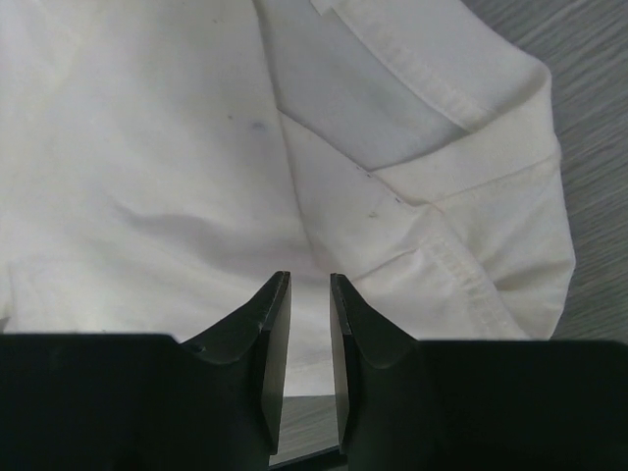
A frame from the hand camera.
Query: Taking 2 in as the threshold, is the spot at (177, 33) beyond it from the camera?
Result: yep
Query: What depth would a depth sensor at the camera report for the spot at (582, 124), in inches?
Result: 5.2 in
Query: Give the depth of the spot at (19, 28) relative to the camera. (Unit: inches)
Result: 5.4 in
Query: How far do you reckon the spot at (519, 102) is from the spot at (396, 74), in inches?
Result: 1.6 in
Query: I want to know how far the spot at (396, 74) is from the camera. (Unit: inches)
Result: 5.2 in
